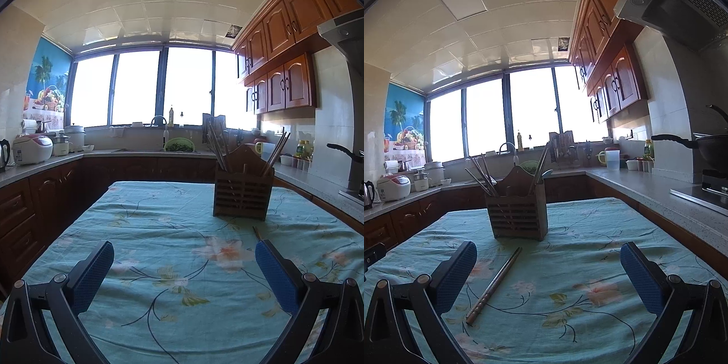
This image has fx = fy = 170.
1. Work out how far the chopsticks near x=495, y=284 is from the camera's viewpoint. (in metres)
Measured from the camera, the chopsticks near x=495, y=284 are 0.238 m away.
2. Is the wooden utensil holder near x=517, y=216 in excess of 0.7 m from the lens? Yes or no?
No.
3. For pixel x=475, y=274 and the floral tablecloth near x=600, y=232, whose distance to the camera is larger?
Between pixel x=475, y=274 and the floral tablecloth near x=600, y=232, the object deeper in the scene is the floral tablecloth near x=600, y=232.
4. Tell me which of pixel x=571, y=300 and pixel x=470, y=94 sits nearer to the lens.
Depth-wise, of pixel x=571, y=300 and pixel x=470, y=94, the nearer is pixel x=571, y=300.
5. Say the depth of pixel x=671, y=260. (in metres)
The scene depth at pixel x=671, y=260 is 0.228 m.
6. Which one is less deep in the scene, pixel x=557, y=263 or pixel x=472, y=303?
Of the two, pixel x=557, y=263 and pixel x=472, y=303, the one nearest the camera is pixel x=472, y=303.
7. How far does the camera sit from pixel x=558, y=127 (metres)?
The camera's distance to pixel x=558, y=127 comes out to 2.130 m.
